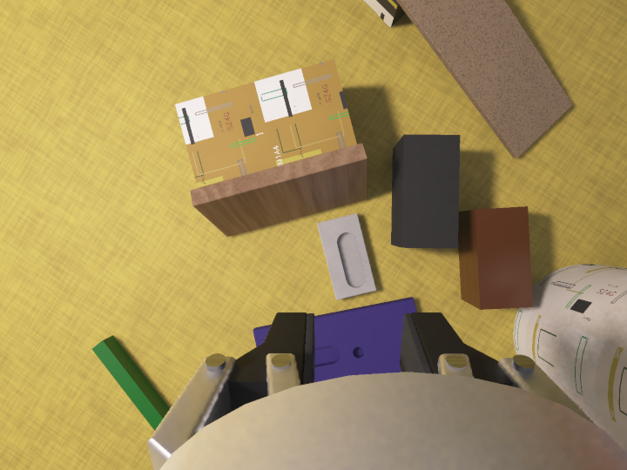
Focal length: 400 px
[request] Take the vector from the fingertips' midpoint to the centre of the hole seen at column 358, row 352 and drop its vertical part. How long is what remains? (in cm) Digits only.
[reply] 7.3
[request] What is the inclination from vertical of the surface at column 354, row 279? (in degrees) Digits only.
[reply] 90
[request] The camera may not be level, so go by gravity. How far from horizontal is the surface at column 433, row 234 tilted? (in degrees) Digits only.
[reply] 0
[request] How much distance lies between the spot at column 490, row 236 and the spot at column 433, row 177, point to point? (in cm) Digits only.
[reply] 6.1
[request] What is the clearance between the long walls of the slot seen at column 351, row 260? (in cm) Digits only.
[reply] 1.7
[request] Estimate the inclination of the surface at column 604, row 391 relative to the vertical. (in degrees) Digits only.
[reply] 1
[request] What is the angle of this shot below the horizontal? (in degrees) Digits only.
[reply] 87
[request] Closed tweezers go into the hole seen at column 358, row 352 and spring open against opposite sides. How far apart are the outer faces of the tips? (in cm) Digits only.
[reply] 0.9
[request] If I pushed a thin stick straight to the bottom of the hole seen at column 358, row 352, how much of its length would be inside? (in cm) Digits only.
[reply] 0.6
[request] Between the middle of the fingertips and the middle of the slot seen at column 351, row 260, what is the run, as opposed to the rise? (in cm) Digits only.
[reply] 1.1
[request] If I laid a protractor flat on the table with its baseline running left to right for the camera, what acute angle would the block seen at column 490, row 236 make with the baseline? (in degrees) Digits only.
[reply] 87
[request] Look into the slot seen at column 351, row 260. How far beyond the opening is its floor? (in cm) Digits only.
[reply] 0.5
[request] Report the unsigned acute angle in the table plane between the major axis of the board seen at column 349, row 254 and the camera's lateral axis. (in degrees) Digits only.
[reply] 76
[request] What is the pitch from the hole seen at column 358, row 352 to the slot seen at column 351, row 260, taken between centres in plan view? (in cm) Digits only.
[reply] 7.8
